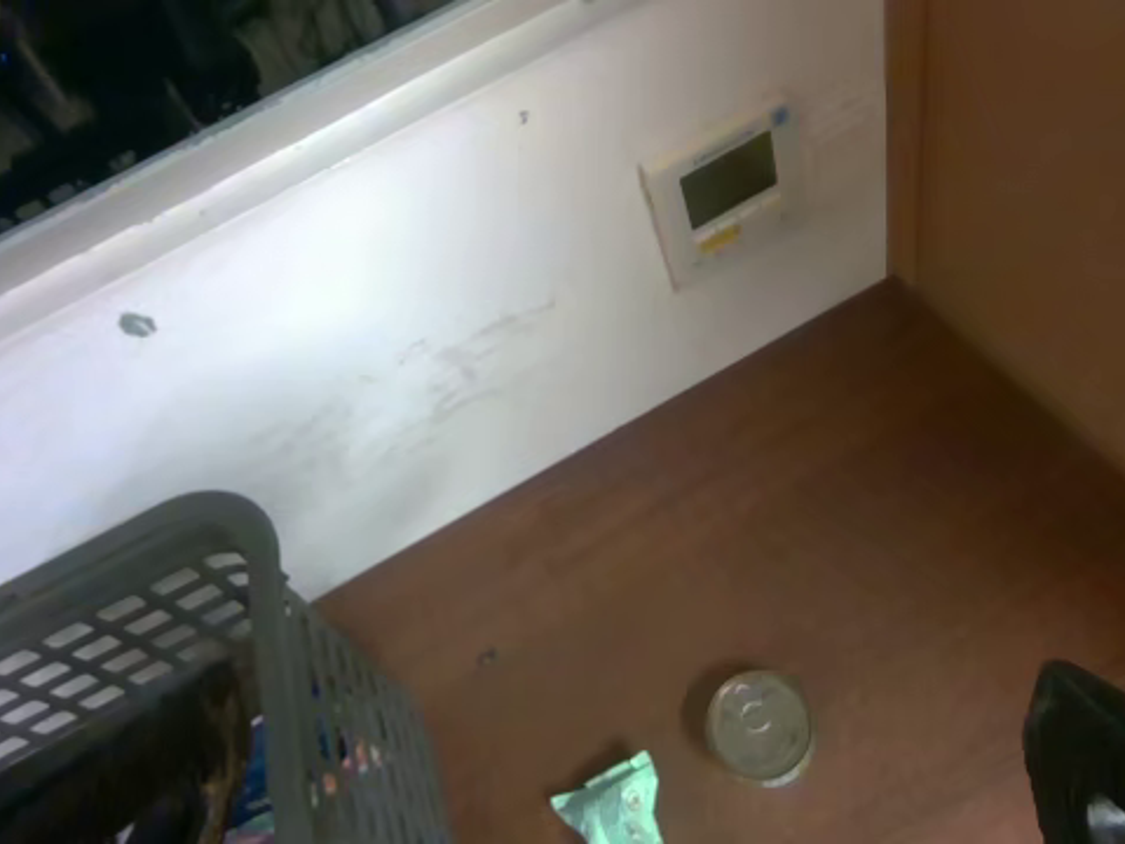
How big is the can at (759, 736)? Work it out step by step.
Physical size ≈ 7.3 cm
Edge pixels: (759, 671), (759, 781)
Apparent size = 781 - 671 = 110 px
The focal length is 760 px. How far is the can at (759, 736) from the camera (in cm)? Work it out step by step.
Distance = focal length * physical size / apparent size = 760 * 7.3 / 110 = 50.4 cm
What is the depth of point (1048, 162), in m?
0.509
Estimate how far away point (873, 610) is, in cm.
59.3
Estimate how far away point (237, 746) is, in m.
0.093
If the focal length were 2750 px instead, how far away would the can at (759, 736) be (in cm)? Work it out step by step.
Distance = focal length * physical size / apparent size = 2750 * 7.3 / 110 = 182.5 cm
